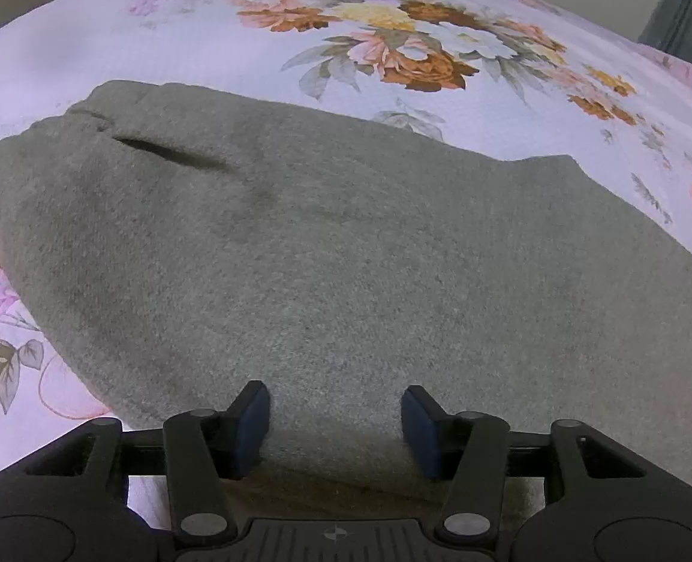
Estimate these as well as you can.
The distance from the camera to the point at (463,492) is 7.0 centimeters.
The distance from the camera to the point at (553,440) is 9.0 centimeters.
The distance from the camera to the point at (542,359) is 18.9 centimeters.
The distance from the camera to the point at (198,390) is 14.4 centimeters.
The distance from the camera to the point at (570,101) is 41.5 centimeters.
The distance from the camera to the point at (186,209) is 19.0 centimeters.
